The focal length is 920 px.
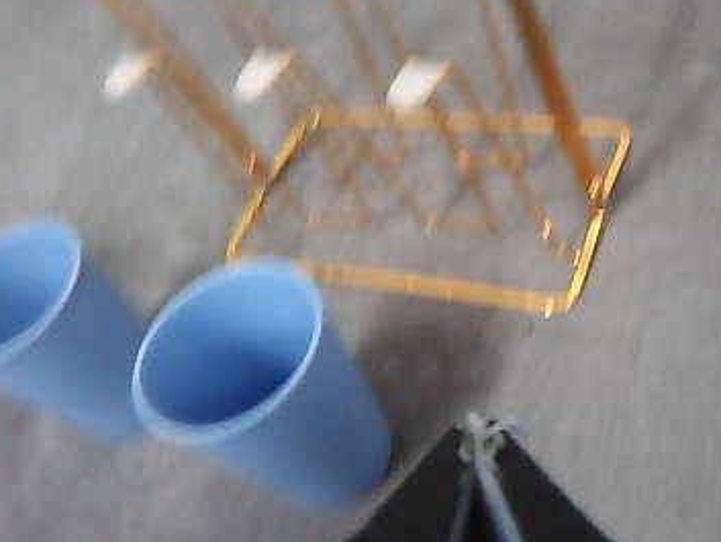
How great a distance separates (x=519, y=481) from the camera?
0.357 ft

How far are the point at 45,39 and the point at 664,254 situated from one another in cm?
58.6

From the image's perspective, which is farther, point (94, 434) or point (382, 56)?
point (382, 56)

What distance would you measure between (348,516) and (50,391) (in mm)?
155

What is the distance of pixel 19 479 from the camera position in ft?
1.728

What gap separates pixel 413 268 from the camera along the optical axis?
0.503 m

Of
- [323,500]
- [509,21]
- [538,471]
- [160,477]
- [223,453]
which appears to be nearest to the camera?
[538,471]

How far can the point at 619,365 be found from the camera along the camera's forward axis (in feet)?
1.363

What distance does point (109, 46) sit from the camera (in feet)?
2.536

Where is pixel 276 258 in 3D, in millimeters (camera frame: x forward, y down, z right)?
(550, -7, -48)

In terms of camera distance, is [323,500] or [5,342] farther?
[5,342]

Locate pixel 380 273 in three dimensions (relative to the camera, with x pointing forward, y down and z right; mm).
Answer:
(510, 1, 11)

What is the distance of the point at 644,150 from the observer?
48.4cm

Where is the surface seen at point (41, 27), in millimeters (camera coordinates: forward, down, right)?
(833, -208, -268)

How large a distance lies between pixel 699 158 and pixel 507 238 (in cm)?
11.0

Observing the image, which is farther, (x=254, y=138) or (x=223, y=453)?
(x=254, y=138)

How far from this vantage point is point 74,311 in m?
0.447

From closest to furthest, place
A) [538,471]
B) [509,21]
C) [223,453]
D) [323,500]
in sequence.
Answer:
[538,471]
[223,453]
[323,500]
[509,21]

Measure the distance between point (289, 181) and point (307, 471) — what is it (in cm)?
24.0

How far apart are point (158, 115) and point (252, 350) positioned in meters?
0.310

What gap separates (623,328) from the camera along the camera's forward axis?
1.399 feet

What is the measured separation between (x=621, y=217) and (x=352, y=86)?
0.230 metres

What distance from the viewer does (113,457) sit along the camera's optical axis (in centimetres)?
50.9
